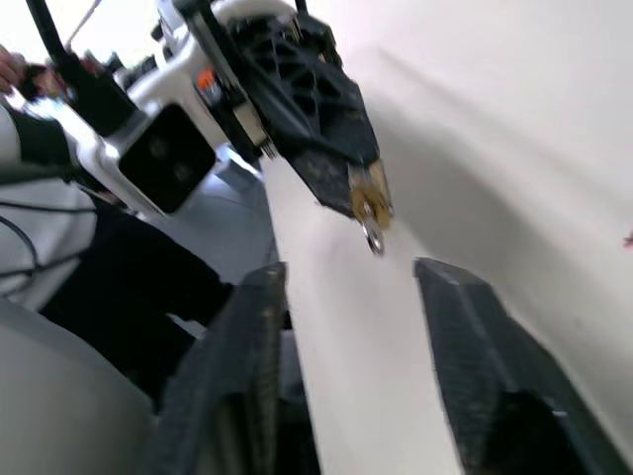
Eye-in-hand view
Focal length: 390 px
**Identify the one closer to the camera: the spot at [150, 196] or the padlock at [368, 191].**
Of the spot at [150, 196] and the padlock at [368, 191], the lower depth value goes to the padlock at [368, 191].

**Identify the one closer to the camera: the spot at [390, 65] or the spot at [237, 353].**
Of the spot at [390, 65] and the spot at [237, 353], the lower depth value goes to the spot at [237, 353].

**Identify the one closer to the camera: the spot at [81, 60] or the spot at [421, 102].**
Of the spot at [81, 60] and the spot at [421, 102], the lower depth value goes to the spot at [81, 60].

